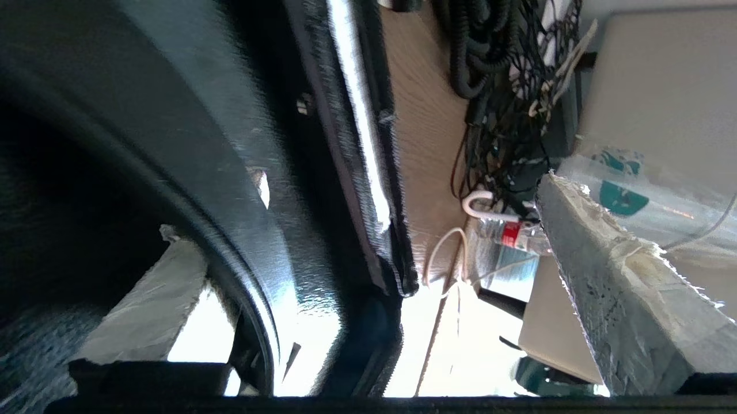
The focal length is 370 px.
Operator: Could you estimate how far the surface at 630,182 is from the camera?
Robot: 64.9 centimeters
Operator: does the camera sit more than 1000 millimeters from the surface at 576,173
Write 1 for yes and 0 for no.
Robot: 0
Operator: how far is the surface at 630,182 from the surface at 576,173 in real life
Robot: 8.9 centimeters
